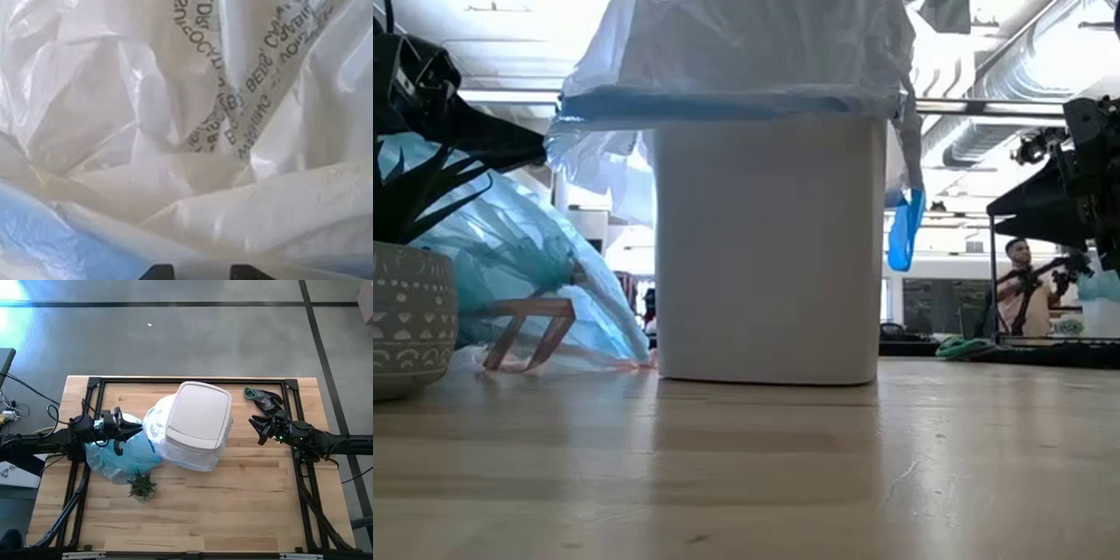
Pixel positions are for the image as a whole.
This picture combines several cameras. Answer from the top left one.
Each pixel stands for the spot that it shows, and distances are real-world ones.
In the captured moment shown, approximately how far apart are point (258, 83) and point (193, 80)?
20 millimetres

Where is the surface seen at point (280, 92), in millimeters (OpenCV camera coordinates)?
(28, -14, 162)

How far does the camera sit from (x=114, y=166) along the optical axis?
0.489ft

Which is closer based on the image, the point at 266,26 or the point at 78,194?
the point at 78,194

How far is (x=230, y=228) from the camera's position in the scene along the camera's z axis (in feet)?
0.42

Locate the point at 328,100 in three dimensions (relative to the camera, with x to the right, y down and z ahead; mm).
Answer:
(42, -11, 161)

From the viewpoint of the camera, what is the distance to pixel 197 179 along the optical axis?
0.14m

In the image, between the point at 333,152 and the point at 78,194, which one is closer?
the point at 78,194

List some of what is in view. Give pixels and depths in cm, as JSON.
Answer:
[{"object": "liner", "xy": [284, 44], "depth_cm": 16.2}]

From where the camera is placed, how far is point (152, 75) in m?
0.15

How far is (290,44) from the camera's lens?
163mm

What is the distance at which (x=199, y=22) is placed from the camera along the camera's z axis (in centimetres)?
15.8

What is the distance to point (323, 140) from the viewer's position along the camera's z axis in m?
0.16

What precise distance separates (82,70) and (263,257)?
7.3cm

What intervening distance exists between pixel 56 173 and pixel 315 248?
0.07m

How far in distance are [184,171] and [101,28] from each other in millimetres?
47

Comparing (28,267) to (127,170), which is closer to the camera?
(28,267)

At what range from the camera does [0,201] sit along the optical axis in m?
0.13
